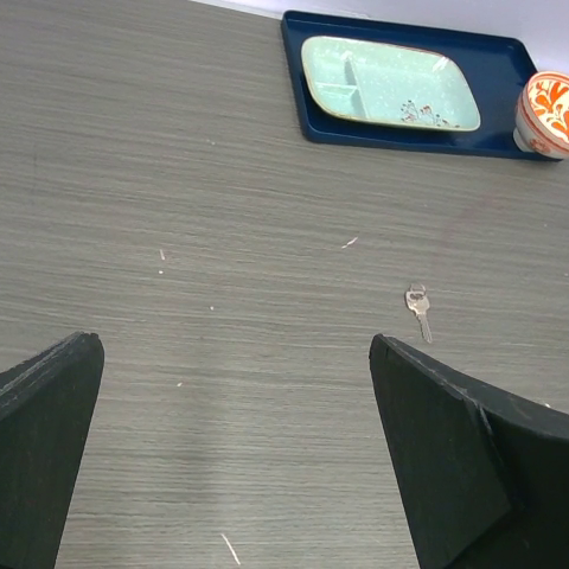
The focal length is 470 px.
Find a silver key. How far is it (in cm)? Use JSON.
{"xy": [417, 302], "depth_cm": 45.2}
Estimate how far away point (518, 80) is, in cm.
63.9
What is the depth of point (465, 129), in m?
0.53
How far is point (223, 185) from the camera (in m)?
0.47
